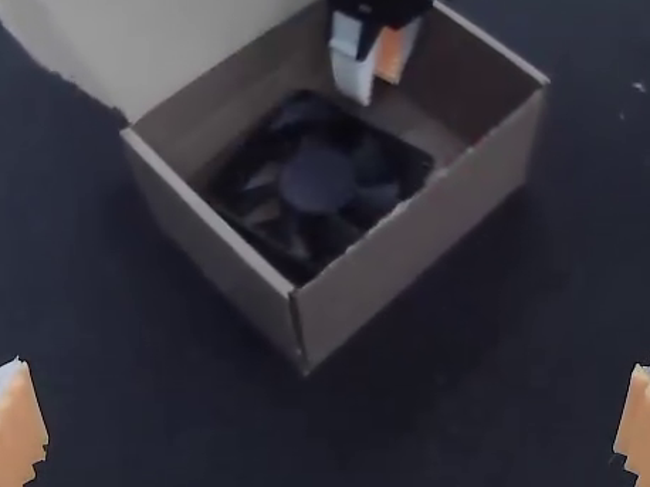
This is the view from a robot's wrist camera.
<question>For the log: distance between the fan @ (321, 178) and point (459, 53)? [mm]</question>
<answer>about 101 millimetres</answer>
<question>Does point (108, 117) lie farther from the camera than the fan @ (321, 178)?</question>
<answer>yes</answer>
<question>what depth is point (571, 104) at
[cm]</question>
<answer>about 47.8 centimetres</answer>
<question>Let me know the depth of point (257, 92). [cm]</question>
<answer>about 42.3 centimetres</answer>
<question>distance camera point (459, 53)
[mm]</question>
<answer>about 409 millimetres</answer>
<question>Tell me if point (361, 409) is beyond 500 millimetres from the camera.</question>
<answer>no</answer>
